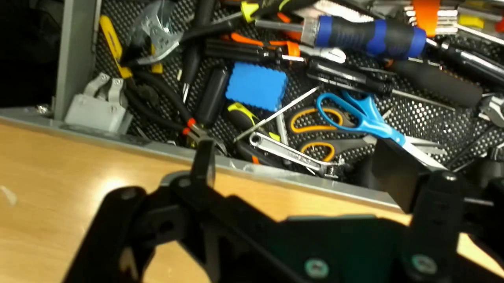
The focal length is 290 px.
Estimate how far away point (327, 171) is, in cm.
39.3
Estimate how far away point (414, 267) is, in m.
0.066
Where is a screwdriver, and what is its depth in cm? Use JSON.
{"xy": [391, 39], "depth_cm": 32.0}
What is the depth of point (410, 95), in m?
0.368
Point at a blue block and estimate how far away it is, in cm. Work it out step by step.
Pixel: (258, 83)
Edges: (230, 78), (284, 93)
Size in pixels = √((284 − 230)² + (93 − 78)²) = 56 px
Real size ≈ 7.2 cm
Distance from the camera = focal length × real size ÷ size in pixels = 290 × 7.2 ÷ 56 = 37.3 cm
